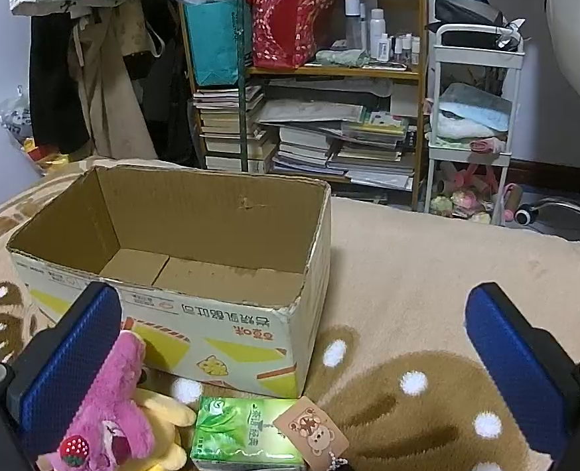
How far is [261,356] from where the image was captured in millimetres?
266

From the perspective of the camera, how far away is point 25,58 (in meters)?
1.089

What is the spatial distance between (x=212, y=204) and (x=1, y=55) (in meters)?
1.209

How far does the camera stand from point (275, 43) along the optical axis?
1.002 meters

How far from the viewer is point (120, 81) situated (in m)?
1.108

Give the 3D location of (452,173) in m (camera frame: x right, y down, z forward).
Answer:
(0.465, -0.166, 1.095)

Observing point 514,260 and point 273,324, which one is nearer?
point 273,324

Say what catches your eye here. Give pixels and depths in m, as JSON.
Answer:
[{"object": "pink plush toy", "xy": [110, 418], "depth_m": 0.218}, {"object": "green tissue pack", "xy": [249, 434], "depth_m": 0.250}, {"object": "open cardboard box", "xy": [176, 278], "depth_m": 0.409}, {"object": "tan plush blanket", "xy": [429, 259], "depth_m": 0.416}, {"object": "bamboo shelf", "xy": [340, 72], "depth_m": 0.995}]

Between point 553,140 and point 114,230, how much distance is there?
129.1 centimetres

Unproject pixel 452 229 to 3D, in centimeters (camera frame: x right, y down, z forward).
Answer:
(18.9, -0.3, 45.4)

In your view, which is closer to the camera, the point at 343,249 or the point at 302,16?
the point at 343,249

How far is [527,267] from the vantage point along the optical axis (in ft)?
1.258

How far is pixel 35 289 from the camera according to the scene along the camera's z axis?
0.299 m

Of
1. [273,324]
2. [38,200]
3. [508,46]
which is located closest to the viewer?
[273,324]

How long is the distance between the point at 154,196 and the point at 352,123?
2.659ft

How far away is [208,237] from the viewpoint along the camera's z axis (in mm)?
405

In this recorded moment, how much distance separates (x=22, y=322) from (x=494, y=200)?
110.8 cm

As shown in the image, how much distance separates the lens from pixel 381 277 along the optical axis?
15.78 inches
